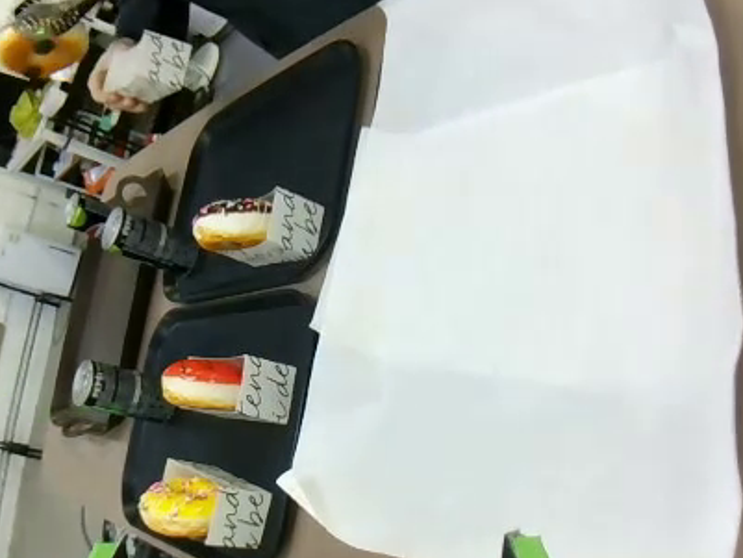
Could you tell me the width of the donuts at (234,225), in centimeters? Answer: 4.2 centimeters.
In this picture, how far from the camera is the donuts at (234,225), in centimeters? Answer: 58.7 centimeters.
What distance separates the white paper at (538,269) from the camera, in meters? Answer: 0.391 meters.
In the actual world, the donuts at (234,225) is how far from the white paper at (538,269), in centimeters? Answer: 28.9 centimeters.
